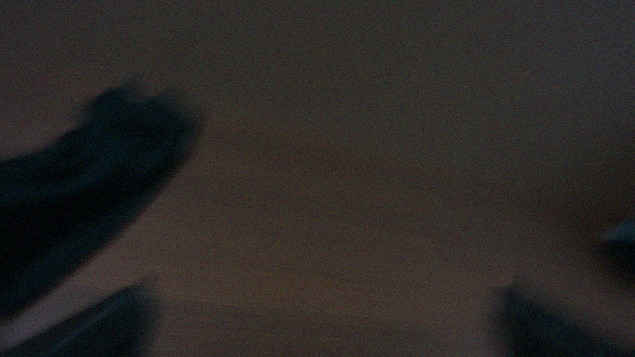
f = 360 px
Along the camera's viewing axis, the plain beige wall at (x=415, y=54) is 568 millimetres out.
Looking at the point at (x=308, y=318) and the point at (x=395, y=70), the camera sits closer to the point at (x=308, y=318).
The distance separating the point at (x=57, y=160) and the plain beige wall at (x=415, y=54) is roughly 498 millimetres.
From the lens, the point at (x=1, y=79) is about 482 millimetres away.
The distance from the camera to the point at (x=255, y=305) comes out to 301 millimetres.
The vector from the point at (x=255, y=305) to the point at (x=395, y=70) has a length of 439 millimetres.
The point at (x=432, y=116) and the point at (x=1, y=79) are 651 millimetres apart.
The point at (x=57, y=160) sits 317 millimetres from the camera.
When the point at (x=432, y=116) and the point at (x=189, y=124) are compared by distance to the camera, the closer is the point at (x=189, y=124).
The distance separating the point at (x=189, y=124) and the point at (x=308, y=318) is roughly 323 millimetres.
